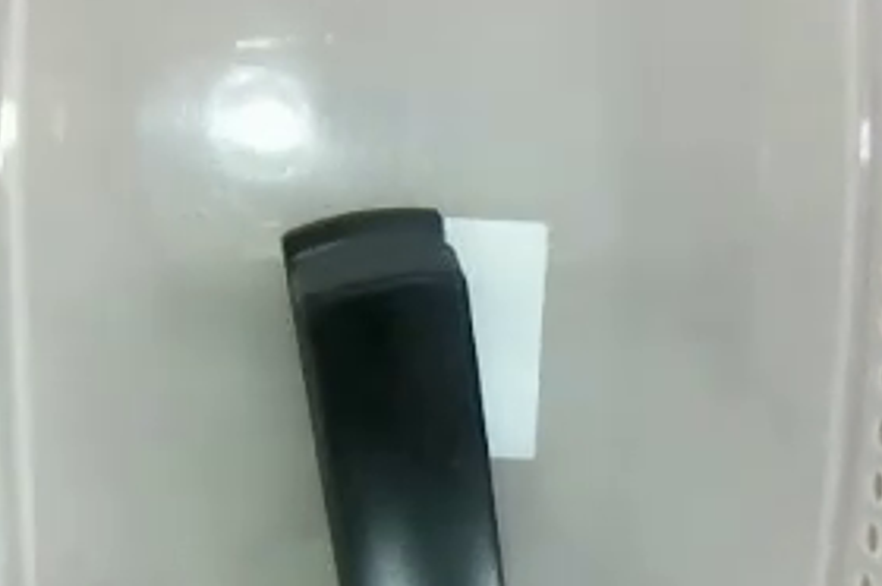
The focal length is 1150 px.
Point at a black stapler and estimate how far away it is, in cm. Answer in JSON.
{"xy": [404, 552], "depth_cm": 19.6}
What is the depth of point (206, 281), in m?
0.234
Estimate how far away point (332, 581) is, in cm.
24.7
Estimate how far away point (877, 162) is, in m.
0.230
